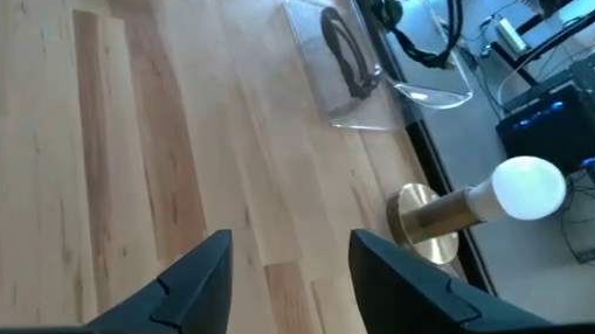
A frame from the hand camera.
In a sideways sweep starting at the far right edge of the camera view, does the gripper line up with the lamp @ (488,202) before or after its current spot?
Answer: before
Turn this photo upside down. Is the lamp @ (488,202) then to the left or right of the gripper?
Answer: left
